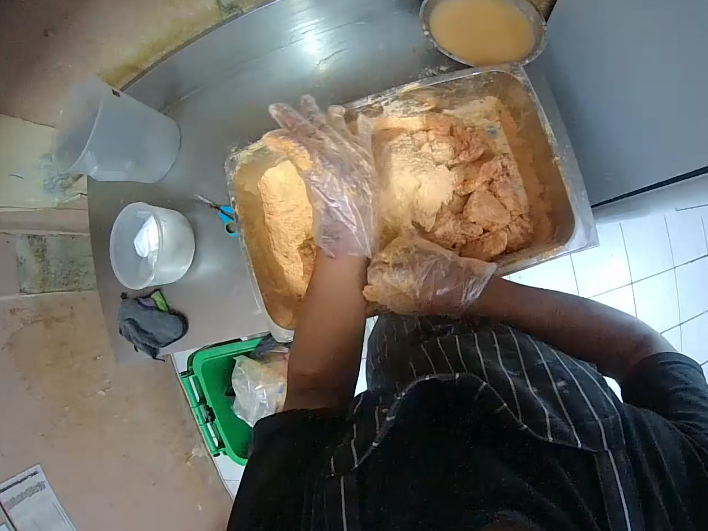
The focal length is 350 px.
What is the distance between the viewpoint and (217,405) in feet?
3.244

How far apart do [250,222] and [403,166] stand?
271mm

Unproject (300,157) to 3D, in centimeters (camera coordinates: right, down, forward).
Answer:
(-5.9, -11.5, 35.3)

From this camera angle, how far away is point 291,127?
1.292 ft

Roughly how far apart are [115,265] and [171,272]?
0.509 ft

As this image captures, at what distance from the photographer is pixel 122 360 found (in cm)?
136.2

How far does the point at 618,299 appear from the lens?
127.4cm

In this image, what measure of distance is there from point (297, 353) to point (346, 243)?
0.461 ft

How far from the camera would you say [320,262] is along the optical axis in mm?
399

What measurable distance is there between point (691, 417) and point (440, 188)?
0.443 metres

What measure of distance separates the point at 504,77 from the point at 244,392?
1.020 meters

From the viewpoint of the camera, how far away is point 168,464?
137.8cm

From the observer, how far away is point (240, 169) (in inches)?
21.59

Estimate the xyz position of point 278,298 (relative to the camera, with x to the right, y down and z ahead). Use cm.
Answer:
(-13.2, 5.7, 58.7)

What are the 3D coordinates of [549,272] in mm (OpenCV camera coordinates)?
(858, 25, 1346)

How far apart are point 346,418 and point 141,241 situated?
1.978 feet

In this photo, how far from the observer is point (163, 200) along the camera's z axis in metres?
0.702

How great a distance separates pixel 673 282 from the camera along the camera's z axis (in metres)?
1.183
